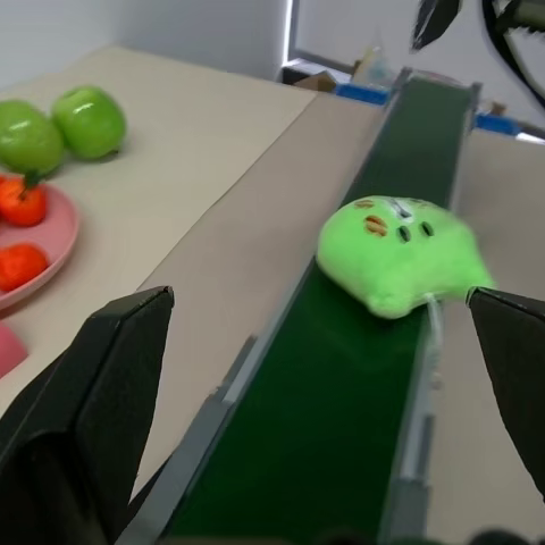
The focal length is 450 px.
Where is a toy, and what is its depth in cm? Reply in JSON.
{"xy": [400, 257], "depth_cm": 25.2}
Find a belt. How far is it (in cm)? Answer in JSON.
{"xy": [340, 419], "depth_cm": 22.1}
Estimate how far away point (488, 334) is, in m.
0.097
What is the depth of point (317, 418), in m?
0.221
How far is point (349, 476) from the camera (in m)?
0.200
